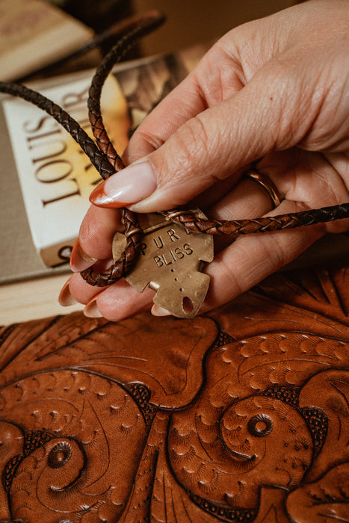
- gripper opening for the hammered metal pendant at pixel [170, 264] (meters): 0.036
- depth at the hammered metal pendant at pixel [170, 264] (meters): 0.197
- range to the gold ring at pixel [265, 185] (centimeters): 22.2
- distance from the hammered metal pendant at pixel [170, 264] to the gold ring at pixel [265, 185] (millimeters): 51
